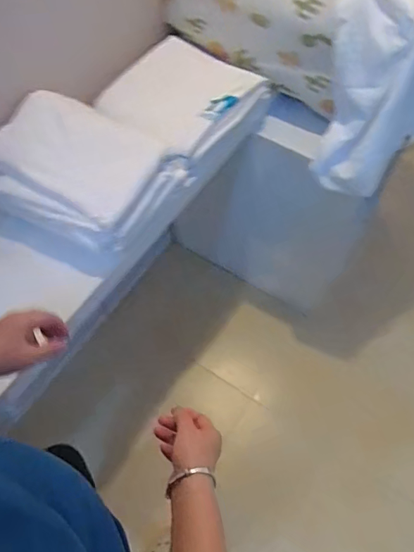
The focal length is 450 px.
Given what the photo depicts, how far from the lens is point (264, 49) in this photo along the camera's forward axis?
105.0cm

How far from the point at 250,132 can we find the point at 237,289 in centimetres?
79.3

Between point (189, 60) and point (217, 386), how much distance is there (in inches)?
38.48

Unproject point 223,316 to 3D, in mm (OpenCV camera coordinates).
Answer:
(66, 162, 1768)

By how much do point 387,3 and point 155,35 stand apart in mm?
610

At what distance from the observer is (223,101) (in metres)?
0.983

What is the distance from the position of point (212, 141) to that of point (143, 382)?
108.9cm

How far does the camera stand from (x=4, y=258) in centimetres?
87.5

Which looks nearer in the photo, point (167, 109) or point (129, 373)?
point (167, 109)

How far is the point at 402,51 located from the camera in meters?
0.879

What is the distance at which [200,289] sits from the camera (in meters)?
1.778

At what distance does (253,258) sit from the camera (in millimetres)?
1723

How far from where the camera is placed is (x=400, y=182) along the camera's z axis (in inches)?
84.56

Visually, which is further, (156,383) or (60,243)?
(156,383)

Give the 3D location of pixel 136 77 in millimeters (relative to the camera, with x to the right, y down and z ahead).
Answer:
(-153, -433, 999)

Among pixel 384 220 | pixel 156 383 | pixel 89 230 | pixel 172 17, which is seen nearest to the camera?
pixel 89 230

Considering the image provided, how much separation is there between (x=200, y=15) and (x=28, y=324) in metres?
0.868

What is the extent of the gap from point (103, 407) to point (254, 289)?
73.4 cm

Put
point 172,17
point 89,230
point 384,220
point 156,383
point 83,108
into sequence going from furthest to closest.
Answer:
point 384,220 > point 156,383 > point 172,17 > point 83,108 > point 89,230

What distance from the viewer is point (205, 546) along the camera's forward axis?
43.5cm

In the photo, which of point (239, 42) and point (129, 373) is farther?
point (129, 373)

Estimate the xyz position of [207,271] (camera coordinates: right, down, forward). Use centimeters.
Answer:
(0.1, -1.7, 177.1)

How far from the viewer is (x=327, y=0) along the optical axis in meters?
0.915
